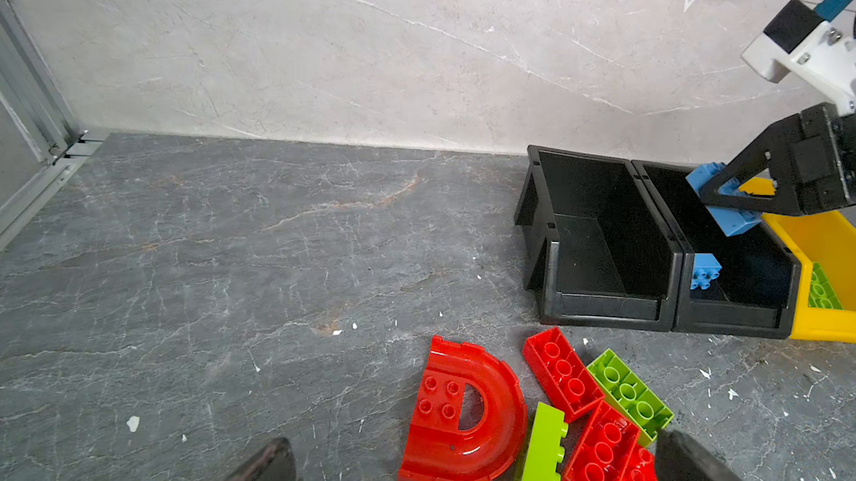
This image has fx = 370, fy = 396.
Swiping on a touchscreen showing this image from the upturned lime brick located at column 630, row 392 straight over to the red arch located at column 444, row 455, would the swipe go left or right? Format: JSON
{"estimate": "left"}
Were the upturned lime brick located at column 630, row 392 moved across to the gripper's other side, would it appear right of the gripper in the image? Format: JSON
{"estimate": "no"}
